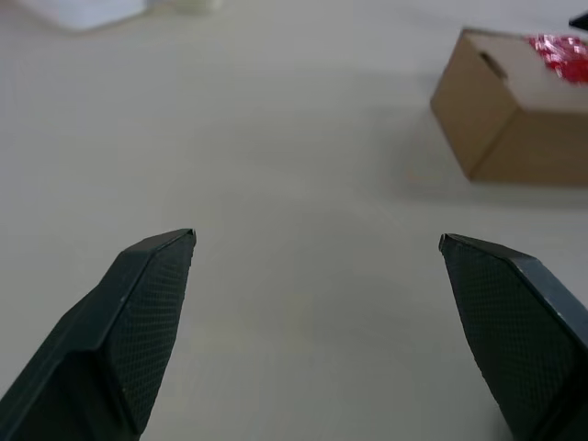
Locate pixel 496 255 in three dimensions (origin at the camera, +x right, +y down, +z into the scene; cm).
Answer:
(4.3, 0.7, 7.5)

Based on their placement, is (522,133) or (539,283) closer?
(539,283)

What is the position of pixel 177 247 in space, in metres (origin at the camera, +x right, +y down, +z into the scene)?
(-0.028, 0.006, 0.087)

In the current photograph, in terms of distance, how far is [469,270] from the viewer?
0.085m

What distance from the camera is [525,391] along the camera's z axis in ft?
0.210

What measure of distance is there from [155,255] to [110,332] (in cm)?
2.0

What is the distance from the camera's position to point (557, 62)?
229 mm

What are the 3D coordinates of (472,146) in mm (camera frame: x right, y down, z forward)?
(113, -48, 227)

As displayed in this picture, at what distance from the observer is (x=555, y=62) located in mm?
229

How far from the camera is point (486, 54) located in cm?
22.6

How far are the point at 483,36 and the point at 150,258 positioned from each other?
0.875ft

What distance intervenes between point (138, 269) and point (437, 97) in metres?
0.268

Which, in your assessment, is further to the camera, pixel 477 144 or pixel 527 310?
pixel 477 144

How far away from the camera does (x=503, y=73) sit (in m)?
0.212

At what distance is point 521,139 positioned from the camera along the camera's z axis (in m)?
0.204

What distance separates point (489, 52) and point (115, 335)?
258 mm

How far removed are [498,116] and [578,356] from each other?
183 millimetres

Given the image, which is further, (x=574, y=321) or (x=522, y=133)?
(x=522, y=133)

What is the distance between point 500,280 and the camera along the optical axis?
73mm

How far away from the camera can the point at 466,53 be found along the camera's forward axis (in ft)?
0.778
